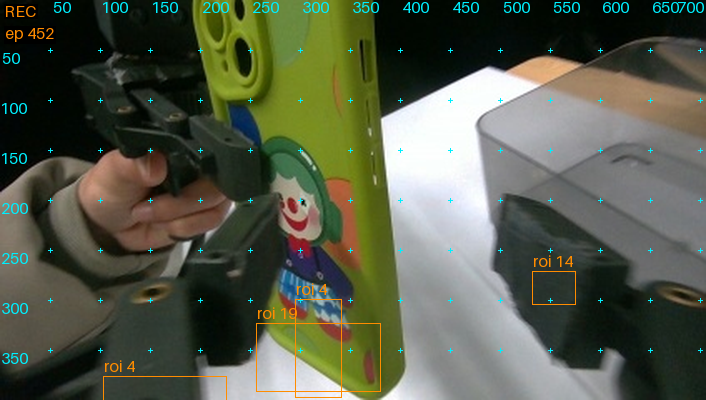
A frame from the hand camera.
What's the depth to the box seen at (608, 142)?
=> Close to 0.345 m.
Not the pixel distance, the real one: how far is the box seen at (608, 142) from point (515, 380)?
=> Approximately 0.252 m.
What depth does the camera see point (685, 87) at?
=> Close to 0.284 m.
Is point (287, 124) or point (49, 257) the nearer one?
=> point (287, 124)
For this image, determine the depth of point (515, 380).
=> 0.223 m, roughly.
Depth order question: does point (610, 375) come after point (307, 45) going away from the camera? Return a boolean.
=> true
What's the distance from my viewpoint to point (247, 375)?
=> Close to 0.285 m.
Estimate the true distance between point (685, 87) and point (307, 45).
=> 0.335 m or so.
